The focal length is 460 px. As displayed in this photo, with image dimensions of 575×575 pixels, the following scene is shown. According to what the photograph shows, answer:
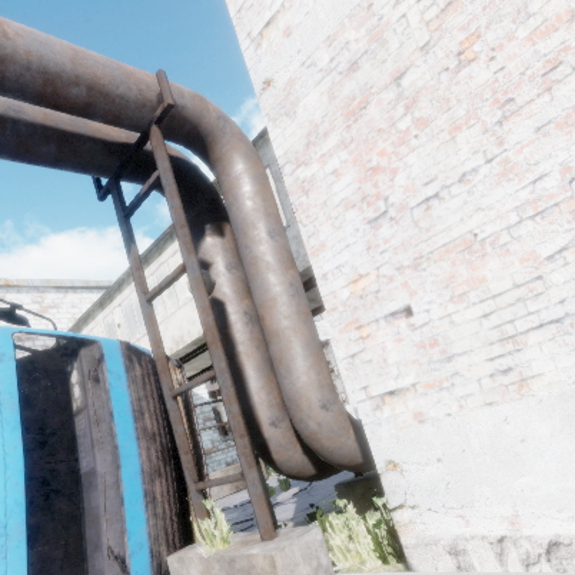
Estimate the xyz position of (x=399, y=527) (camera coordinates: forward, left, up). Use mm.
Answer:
(3437, -915, -1954)

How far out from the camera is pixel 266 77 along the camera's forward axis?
15.0 feet

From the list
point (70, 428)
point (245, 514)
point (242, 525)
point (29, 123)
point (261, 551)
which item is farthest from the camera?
point (245, 514)

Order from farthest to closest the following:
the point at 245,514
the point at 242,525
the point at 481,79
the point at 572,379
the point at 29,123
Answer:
the point at 245,514 > the point at 242,525 > the point at 29,123 > the point at 481,79 > the point at 572,379

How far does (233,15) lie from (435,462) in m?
4.54

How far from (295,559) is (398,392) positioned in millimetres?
1594

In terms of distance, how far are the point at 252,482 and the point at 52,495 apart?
3.07 m

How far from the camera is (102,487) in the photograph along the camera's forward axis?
459cm

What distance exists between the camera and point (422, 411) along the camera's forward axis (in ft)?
10.9

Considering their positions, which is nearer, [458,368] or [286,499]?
[458,368]

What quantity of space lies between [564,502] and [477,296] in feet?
4.67

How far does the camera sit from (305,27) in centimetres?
423

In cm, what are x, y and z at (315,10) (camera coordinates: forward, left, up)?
(415, -25, 224)

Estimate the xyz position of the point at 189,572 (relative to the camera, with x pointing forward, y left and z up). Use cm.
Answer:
(416, 95, -278)

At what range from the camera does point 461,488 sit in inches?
122

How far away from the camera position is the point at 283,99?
14.5 ft

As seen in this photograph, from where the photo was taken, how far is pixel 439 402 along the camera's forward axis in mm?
3235

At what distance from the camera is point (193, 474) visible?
181 inches

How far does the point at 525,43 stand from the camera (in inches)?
116

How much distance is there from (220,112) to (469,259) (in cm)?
353

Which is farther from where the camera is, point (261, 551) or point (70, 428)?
point (70, 428)

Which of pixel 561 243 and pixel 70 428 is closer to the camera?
pixel 561 243

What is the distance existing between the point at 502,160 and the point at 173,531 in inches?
191
